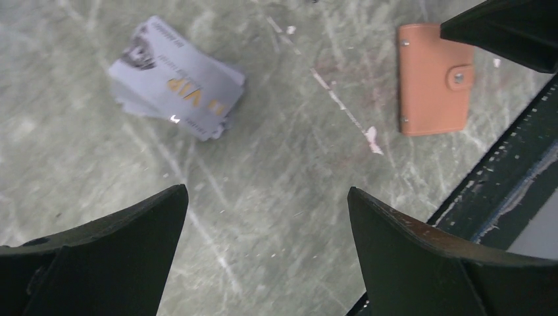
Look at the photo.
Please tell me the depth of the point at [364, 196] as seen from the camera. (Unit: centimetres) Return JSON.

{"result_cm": 12.7}

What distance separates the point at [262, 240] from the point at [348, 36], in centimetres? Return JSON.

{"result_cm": 20.8}

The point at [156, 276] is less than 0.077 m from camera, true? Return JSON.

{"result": false}

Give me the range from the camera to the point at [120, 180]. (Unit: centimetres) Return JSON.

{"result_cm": 22.8}

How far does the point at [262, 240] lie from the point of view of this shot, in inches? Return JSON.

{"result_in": 10.7}

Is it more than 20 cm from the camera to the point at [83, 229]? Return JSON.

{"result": false}

